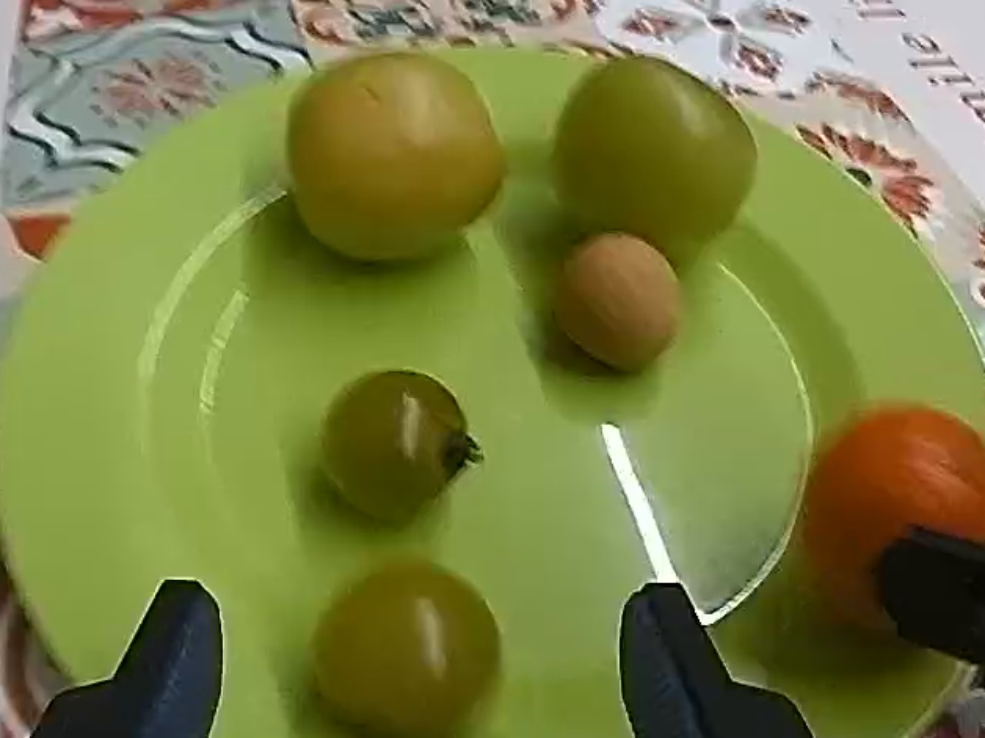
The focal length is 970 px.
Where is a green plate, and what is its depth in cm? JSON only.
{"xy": [118, 376], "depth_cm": 19.8}
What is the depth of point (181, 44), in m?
0.31
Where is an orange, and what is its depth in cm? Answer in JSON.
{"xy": [894, 510], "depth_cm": 13.8}
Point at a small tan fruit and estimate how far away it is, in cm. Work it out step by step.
Pixel: (618, 298)
Opposite edges: (559, 272), (677, 331)
Size in pixels = sqrt((677 - 559)^2 + (331 - 272)^2) = 132 px
True size: about 2.9 cm
Distance = focal length * true size / size in pixels = 970 * 2.9 / 132 = 21.3 cm
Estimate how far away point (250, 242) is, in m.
0.23
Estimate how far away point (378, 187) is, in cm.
20.2
